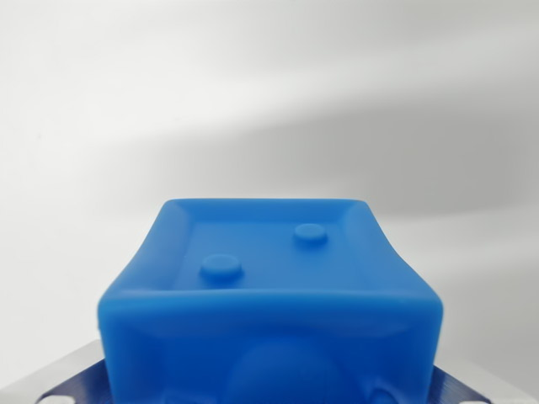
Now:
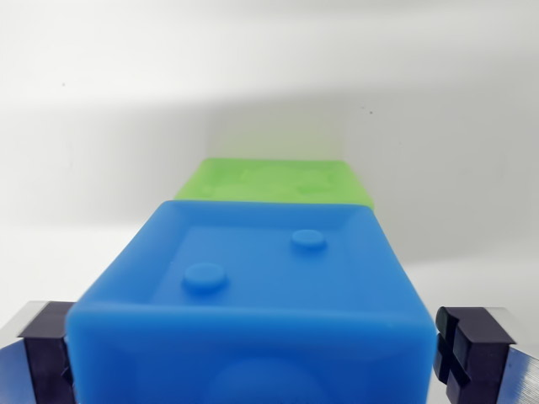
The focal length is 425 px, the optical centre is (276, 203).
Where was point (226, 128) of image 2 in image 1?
out of view
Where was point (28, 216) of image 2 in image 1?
out of view
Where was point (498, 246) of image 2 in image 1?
out of view
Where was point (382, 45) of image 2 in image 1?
out of view
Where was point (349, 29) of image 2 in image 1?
out of view
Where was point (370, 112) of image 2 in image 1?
out of view
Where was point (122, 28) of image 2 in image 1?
out of view
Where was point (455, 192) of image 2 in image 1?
out of view
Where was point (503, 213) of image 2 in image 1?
out of view
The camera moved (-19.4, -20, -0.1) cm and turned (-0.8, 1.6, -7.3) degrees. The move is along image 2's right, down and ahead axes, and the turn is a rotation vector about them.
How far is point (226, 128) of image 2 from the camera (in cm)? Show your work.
In image 1: out of view, so can't triangulate
Depth ≈ 15.8 cm
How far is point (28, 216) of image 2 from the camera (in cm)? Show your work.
In image 1: out of view, so can't triangulate
Depth ≈ 17.0 cm
